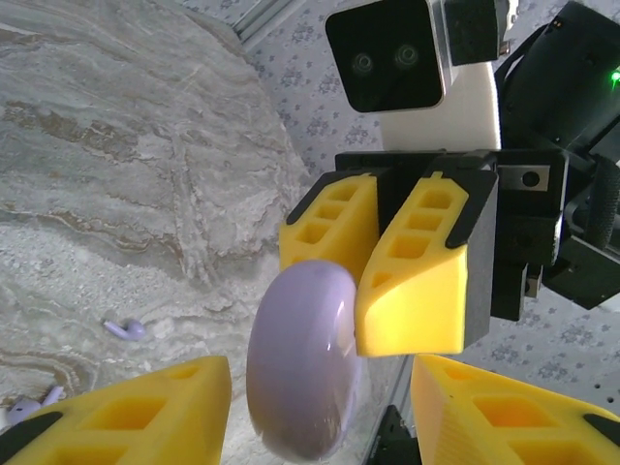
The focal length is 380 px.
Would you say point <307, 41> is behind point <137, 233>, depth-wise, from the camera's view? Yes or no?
yes
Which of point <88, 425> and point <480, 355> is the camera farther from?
I'd go with point <480, 355>.
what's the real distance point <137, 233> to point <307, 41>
My estimate is 0.577 meters.
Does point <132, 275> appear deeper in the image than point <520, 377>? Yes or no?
no
